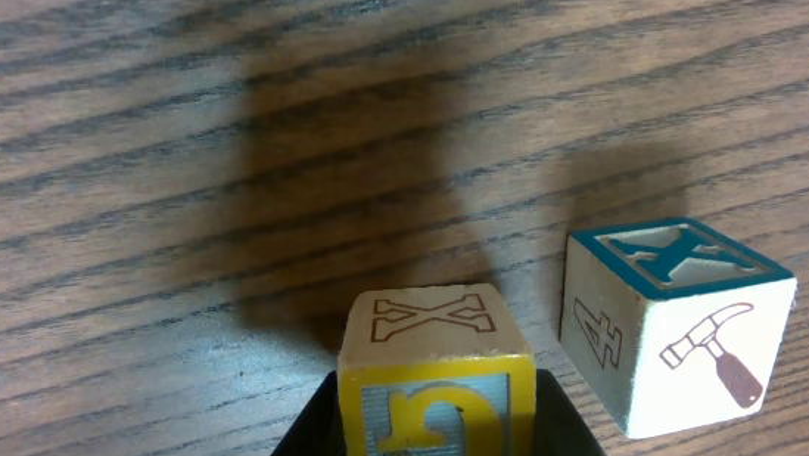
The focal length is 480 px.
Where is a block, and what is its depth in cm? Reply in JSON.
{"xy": [677, 297], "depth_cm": 7.9}
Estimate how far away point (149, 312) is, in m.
0.090
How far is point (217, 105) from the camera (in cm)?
7.9
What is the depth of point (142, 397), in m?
0.097
